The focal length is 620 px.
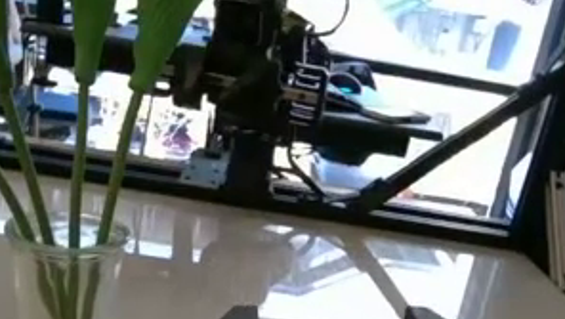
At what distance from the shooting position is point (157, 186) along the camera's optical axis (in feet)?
2.534

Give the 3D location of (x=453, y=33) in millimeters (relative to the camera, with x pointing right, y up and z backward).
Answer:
(915, 666, -3396)

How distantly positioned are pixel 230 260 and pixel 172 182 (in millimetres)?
196

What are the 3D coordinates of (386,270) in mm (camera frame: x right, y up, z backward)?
(112, -120, -659)

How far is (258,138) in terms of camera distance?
0.772 m

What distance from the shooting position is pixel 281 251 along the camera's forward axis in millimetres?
660

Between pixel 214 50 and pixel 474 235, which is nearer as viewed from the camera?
pixel 214 50

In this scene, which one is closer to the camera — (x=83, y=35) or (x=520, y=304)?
(x=83, y=35)

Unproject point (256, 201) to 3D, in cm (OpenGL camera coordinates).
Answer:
(-3.2, -5.4, -78.0)

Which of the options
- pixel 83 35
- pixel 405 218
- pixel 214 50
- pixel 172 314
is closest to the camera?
pixel 83 35

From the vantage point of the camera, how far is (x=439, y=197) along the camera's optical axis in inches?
32.28

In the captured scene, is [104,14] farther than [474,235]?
No

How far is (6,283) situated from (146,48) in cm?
31.1

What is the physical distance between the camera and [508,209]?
81.0 cm

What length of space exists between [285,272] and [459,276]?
20.8cm

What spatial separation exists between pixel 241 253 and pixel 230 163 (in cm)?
17.0

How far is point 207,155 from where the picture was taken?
0.842 metres

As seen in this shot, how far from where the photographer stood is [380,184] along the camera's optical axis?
2.609 ft

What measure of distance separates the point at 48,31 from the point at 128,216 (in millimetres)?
564

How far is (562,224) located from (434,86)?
2788mm

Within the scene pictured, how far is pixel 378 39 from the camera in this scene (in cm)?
340.7

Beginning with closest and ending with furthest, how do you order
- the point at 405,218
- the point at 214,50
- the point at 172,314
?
1. the point at 172,314
2. the point at 214,50
3. the point at 405,218

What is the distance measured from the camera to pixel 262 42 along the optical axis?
0.604 meters
